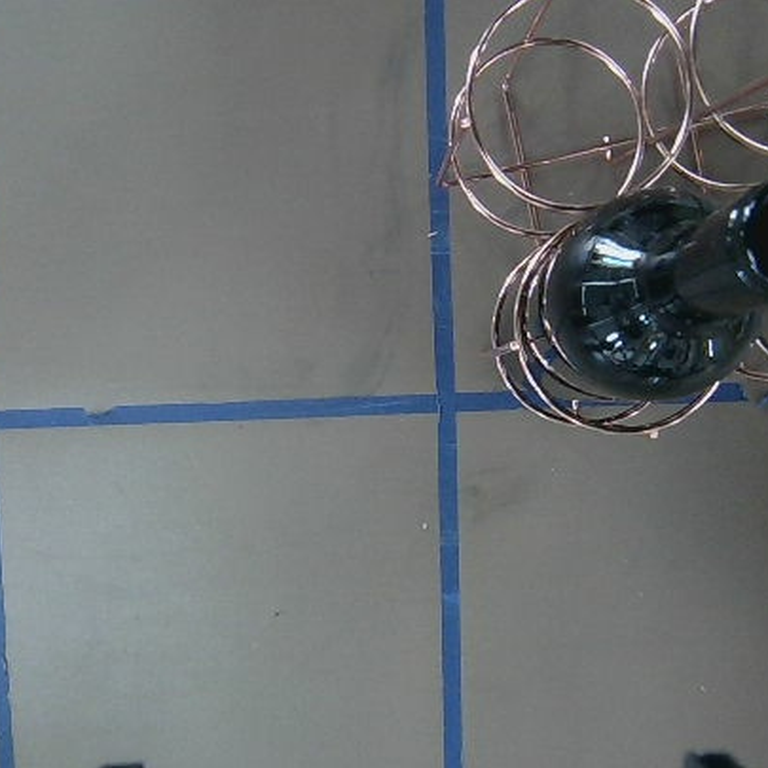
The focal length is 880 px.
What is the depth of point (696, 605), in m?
0.462
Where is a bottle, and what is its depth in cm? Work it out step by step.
Position in the image: (662, 287)
Opposite edges: (627, 196), (755, 336)
Size in pixels = sqrt((755 - 627)^2 + (336 - 196)^2) = 190 px
Physical size: about 6.2 cm
Depth = focal length * physical size / size in pixels = 880 * 6.2 / 190 = 28.7 cm
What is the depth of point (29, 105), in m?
0.446
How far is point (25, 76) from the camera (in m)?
0.444
